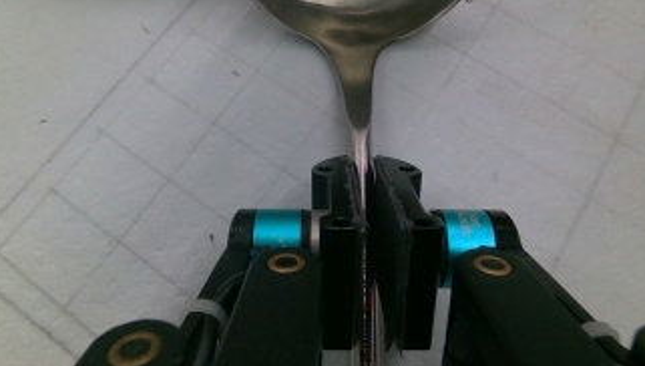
how far away is the spot at column 274, row 220 from the camera in this shot
[meters] No need to be exact.
0.08 m
Which is closest to the camera between the spot at column 374, row 332 and the spot at column 603, row 37?
the spot at column 374, row 332
Figure out whether the spot at column 115, row 71 or the spot at column 382, row 282 is nearer the camera.
the spot at column 382, row 282
The spot at column 39, row 135 is less than 0.071 m from camera, true? Reply YES or NO.
NO
